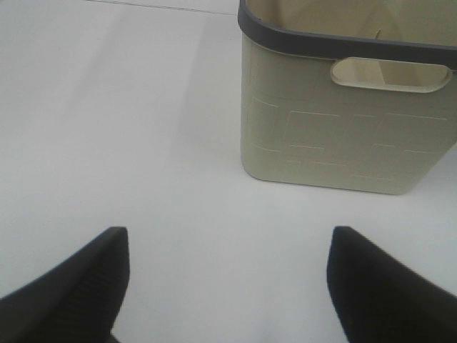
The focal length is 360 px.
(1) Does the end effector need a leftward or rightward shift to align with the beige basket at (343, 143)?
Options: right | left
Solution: right
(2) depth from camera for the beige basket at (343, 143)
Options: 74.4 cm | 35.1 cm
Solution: 35.1 cm
